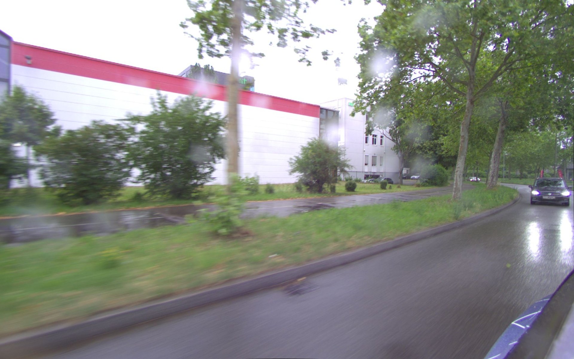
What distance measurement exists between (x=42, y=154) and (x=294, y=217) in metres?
8.84

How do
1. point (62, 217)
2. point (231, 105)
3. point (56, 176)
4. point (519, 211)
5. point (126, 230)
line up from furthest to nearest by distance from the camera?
point (519, 211) > point (56, 176) > point (62, 217) > point (126, 230) > point (231, 105)

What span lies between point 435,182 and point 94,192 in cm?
3802

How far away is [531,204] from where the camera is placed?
16866 mm

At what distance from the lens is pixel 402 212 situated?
34.5ft

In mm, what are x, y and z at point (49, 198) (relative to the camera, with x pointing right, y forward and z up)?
(-7872, 10001, -716)

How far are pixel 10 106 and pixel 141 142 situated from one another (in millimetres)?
8429

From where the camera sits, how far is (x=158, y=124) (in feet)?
41.0

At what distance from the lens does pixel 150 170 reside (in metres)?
12.0

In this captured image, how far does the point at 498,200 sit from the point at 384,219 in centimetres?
1143

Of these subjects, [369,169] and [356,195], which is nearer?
[356,195]

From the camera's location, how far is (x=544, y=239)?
7403 millimetres

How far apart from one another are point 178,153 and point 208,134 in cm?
1486

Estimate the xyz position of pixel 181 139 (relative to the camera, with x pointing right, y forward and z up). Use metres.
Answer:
(-4.00, 11.68, 1.37)

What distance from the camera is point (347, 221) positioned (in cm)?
830

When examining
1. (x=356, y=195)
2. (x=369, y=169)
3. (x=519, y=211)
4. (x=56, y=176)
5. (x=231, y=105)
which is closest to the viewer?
(x=231, y=105)

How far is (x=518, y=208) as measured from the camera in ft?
49.8

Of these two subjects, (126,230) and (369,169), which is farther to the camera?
(369,169)

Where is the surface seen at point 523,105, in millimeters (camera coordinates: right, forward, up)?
(17902, 22117, 5062)

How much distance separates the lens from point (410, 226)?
795 cm

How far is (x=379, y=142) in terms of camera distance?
56.7 meters

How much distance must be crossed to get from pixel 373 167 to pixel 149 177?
48564mm

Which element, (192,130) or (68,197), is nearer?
(68,197)
